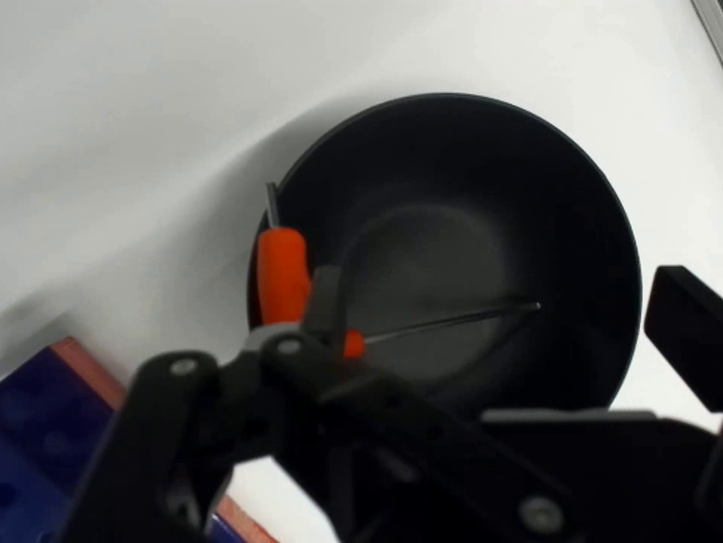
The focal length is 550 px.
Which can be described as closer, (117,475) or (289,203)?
(117,475)

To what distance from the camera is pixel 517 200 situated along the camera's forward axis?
321 mm

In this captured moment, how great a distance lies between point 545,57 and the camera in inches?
13.11

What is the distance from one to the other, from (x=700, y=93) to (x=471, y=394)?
9.98 inches

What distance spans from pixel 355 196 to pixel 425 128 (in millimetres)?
54

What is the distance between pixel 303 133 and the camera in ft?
1.010

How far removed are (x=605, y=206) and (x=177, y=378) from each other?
0.261 m

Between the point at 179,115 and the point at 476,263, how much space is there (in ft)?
0.610

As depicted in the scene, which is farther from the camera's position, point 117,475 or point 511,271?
point 511,271

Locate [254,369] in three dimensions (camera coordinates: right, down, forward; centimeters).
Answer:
(-2.1, 2.0, 11.2)

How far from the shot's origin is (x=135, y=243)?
29.4cm

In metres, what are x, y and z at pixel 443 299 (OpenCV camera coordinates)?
(0.051, 0.017, 0.339)

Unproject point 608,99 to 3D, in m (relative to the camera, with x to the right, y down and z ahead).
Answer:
(0.160, -0.111, 0.346)

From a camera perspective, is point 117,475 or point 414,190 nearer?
point 117,475

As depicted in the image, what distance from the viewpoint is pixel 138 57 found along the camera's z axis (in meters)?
0.278

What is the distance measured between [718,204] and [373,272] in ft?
0.834

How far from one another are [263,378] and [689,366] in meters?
0.104

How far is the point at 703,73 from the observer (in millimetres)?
354

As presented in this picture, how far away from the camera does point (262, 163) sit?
304mm

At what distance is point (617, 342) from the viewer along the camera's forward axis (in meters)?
0.311

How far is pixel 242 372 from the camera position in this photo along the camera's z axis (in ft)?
0.369
